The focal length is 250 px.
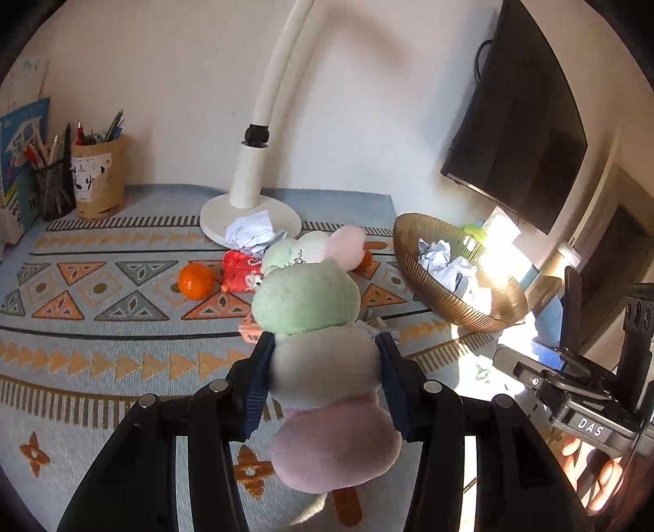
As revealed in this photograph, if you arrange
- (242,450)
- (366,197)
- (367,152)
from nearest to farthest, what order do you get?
(242,450) → (367,152) → (366,197)

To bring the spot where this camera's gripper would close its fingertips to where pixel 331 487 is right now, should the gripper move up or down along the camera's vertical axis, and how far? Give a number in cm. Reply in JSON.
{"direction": "down", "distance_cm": 4.9}

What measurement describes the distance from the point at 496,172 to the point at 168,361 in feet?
2.326

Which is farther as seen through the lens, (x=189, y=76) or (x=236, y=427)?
(x=189, y=76)

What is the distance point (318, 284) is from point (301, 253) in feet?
0.389

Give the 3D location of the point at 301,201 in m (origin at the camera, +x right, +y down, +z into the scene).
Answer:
(-0.044, -0.136, 0.465)

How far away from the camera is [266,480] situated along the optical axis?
13.2 centimetres

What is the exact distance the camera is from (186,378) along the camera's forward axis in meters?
0.173

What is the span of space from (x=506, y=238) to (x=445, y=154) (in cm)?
27.1

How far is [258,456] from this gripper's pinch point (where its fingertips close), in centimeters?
11.3

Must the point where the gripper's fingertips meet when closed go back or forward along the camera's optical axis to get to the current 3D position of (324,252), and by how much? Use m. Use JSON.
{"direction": "forward", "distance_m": 0.094}

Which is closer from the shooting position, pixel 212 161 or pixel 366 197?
pixel 212 161

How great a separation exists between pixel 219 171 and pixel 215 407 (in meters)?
0.421

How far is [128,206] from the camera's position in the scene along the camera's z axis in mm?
310

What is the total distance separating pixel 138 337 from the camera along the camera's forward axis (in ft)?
0.591

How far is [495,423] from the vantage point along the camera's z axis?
5.5cm

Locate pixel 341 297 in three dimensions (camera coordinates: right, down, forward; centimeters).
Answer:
(0.8, 1.2, 11.8)

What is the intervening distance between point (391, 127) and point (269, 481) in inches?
22.40

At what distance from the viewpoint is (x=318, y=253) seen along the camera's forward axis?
22.6cm

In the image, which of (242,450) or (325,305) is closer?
(325,305)

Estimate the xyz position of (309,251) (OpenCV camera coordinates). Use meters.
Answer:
(-0.013, -0.020, 0.229)

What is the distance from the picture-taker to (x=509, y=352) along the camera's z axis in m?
0.136

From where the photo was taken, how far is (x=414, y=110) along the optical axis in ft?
1.378

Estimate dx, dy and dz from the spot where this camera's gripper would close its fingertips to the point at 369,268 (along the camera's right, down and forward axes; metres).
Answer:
(0.070, -0.042, 0.250)

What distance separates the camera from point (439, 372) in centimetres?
25.8

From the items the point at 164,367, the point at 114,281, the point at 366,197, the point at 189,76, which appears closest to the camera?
the point at 164,367

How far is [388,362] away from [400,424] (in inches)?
1.13
